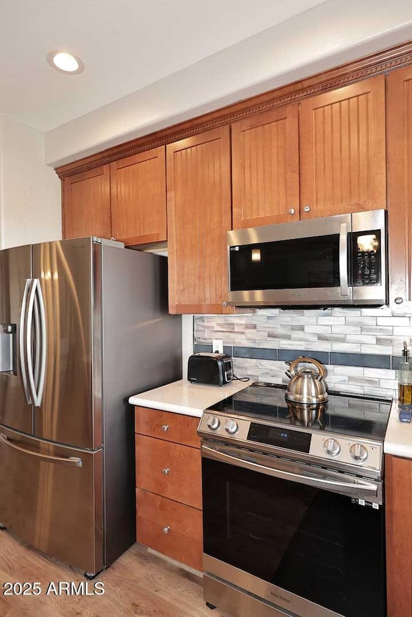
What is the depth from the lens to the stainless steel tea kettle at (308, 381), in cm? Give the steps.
Opposite edges: (306, 357), (306, 405)
Physical size across the line of sight ≈ 24.2 cm
Size in the image = 405 - 357 = 48 px
Focal length ≈ 370 px
Depth = focal length * physical size / size in the image = 370 * 24.2 / 48 = 186.5 cm
